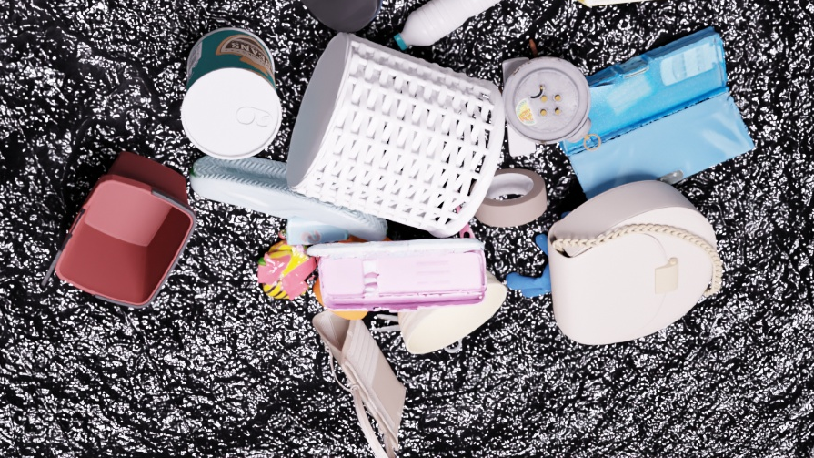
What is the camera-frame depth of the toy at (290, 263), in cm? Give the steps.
Edge pixels: (303, 246), (270, 297)
Actual size across the line of sight ≈ 7.8 cm
Size in pixels = √((303 − 270)² + (297 − 246)²) = 61 px
Focal length ≈ 830 px
Distance = focal length × actual size / size in pixels = 830 × 7.8 / 61 = 106.1 cm
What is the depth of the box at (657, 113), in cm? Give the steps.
Edge pixels: (563, 151), (728, 86)
Actual size across the line of sight ≈ 22.8 cm
Size in pixels = √((728 − 563)² + (151 − 86)²) = 177 px
Distance = focal length × actual size / size in pixels = 830 × 22.8 / 177 = 106.9 cm
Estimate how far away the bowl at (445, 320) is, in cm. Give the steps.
Edge pixels: (402, 337), (507, 290)
Actual size across the line of sight ≈ 15.2 cm
Size in pixels = √((507 − 402)² + (337 − 290)²) = 115 px
Distance = focal length × actual size / size in pixels = 830 × 15.2 / 115 = 109.7 cm
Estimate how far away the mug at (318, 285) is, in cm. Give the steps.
Edge pixels: (348, 236), (351, 320)
Actual size across the line of sight ≈ 10.8 cm
Size in pixels = √((351 − 348)² + (320 − 236)²) = 84 px
Distance = focal length × actual size / size in pixels = 830 × 10.8 / 84 = 106.7 cm
